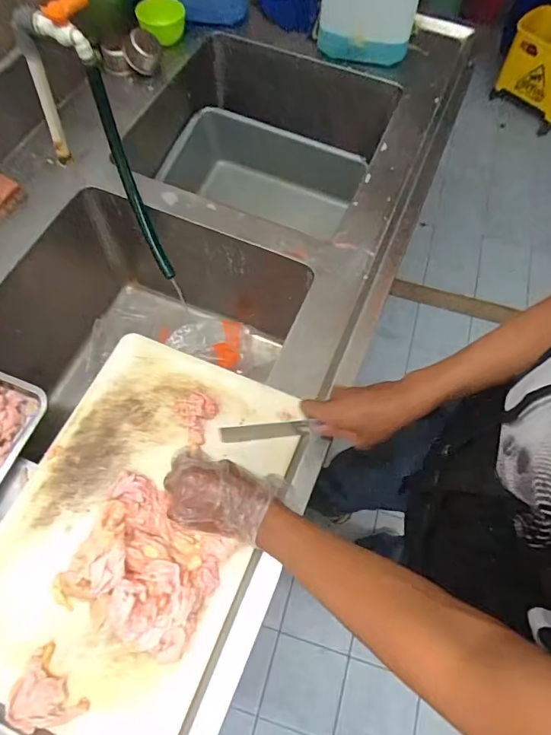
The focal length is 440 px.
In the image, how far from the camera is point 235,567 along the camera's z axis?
534mm

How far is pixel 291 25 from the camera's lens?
112.1 centimetres

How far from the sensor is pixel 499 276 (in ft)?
6.530

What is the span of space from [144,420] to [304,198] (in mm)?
737

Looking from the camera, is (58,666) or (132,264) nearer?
(58,666)

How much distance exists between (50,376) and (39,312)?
0.128 metres

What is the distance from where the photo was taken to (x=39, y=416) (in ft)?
2.026

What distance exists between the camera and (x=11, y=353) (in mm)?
849

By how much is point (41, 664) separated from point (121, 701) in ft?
0.311

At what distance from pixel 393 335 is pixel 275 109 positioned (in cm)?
83.0

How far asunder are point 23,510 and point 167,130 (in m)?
0.893

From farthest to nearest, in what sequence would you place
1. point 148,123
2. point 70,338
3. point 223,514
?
1. point 148,123
2. point 70,338
3. point 223,514

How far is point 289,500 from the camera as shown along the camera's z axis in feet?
1.890

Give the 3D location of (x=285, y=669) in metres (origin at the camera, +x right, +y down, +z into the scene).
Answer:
(0.025, 0.806, 1.185)

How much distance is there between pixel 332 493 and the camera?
949 millimetres

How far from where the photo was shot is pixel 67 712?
460 mm

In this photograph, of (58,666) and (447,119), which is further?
(447,119)

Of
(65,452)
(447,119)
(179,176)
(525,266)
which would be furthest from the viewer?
(525,266)

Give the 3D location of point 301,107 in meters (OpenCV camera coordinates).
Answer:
(0.068, -0.670, 1.145)

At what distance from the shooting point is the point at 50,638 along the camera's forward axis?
0.496 m

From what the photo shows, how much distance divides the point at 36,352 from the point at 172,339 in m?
0.271

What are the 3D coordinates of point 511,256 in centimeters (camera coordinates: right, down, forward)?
(104.7, -49.1, 197.1)

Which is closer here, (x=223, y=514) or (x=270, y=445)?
(x=223, y=514)
